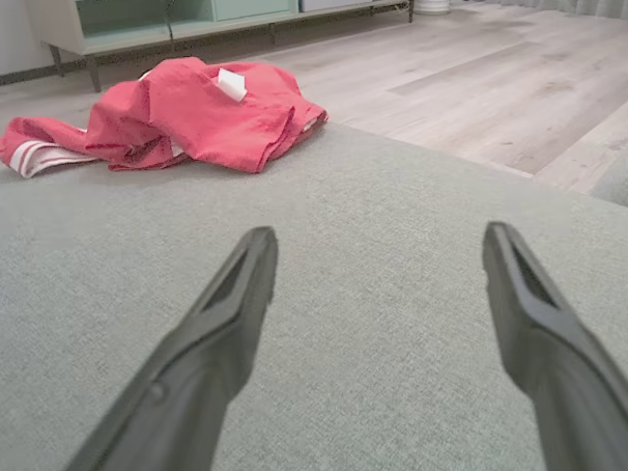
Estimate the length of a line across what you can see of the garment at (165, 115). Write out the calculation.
Actual size ≈ 28.4 cm
Edges: (15, 118), (326, 113)
Size in the image = sqrt((326 - 15)^2 + (118 - 113)^2) = 311 px
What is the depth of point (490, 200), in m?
0.396
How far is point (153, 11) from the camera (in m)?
2.028
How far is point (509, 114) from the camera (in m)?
1.688
